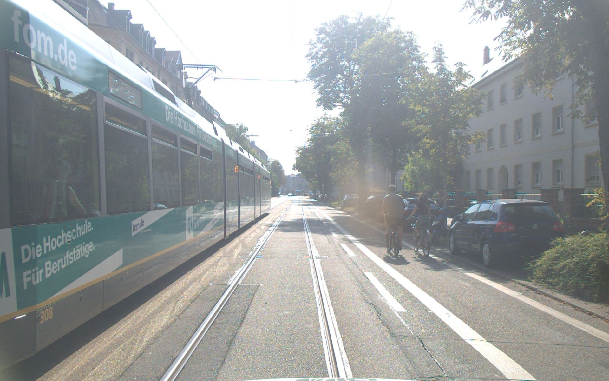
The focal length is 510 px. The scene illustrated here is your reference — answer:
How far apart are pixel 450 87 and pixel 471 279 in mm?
9374

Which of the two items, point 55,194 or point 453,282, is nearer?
point 55,194

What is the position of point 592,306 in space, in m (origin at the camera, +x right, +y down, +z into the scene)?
(4.23, 1.70, 7.67)

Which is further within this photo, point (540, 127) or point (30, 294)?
point (540, 127)

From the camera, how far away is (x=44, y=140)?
14.0 ft

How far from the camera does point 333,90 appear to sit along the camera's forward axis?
37963mm

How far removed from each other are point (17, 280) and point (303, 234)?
15.9 metres

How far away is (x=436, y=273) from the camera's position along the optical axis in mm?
10780

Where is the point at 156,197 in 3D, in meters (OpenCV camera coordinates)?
(-2.25, 0.15, 7.55)

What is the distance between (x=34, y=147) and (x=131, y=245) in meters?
2.36

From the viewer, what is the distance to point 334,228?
23.6 m

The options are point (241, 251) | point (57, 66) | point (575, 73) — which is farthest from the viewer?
point (241, 251)

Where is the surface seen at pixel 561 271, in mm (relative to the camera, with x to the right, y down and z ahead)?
(4530, 1442, 9190)

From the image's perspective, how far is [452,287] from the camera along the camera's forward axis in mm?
9006

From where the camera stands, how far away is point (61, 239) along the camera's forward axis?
14.7 feet

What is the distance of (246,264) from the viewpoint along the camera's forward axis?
11.5 meters

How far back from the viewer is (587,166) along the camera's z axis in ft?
89.6

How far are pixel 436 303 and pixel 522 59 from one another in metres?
7.92

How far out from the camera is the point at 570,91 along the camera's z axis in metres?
29.0

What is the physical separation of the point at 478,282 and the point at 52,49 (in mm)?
8204

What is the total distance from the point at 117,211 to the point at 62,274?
1443mm

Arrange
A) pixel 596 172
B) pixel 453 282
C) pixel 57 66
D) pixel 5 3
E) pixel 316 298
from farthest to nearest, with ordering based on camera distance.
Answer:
pixel 596 172 > pixel 453 282 > pixel 316 298 > pixel 57 66 > pixel 5 3

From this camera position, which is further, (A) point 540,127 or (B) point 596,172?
(A) point 540,127
